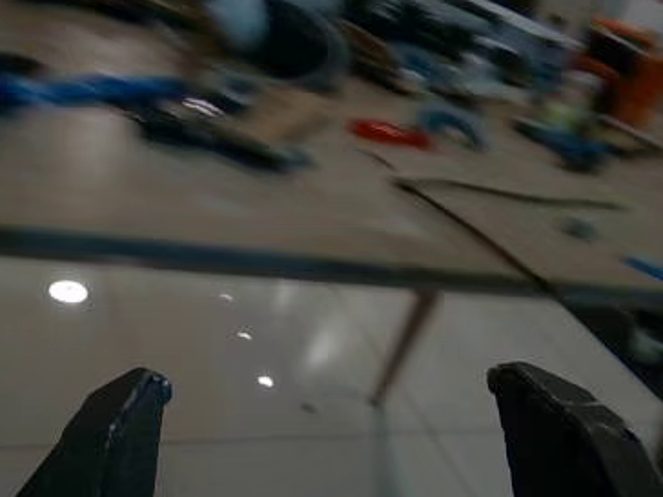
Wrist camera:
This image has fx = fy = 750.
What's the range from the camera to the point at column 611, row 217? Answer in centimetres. 59 cm.
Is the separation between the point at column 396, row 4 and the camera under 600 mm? No.
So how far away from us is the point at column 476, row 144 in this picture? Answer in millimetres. 636 mm.
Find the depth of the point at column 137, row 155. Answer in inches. 17 in.
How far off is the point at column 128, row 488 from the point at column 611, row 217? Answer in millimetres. 565 mm.
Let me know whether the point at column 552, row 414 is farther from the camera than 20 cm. No.
